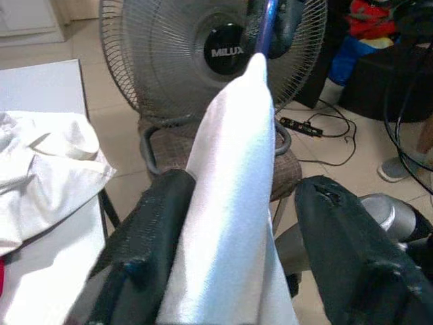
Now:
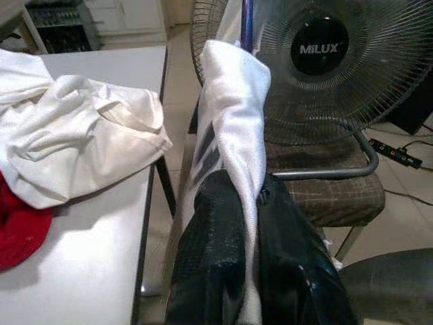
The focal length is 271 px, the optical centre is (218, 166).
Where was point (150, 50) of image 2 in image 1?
[59, 66]
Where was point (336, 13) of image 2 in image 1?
[238, 18]
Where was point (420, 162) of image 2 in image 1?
[321, 131]
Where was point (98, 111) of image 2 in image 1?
[30, 146]
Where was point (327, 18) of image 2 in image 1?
[230, 24]
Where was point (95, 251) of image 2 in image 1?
[63, 286]
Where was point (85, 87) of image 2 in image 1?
[6, 122]
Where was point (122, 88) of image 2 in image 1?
[46, 115]
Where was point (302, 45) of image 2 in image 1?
[213, 49]
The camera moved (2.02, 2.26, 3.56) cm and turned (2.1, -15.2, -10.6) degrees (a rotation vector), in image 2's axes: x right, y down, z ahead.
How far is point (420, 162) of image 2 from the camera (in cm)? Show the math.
In image 1: (321, 131)
Lens distortion: small
Corrected for the turn = (321, 131) rotated by (-2.1, 15.2, 10.6) degrees = (419, 166)
Shift in y = 166 − 162 = 4 px, too small to triangulate
Estimated depth ≈ 125.8 cm
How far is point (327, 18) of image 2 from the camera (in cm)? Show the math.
In image 1: (230, 24)
Lens distortion: small
Corrected for the turn = (230, 24) rotated by (-2.1, 15.2, 10.6) degrees = (330, 40)
Shift in y = 40 − 18 = 22 px
Pixels from centre = 40 − 166 = -126 px
Depth = (focal length × move down − pixels from centre × move ahead) ÷ shift = (271 × 2.26 − (-126) × 3.56) ÷ 22 = (612.46 − (-448.56)) ÷ 22 = 1061.02 ÷ 22 = 48.2 cm
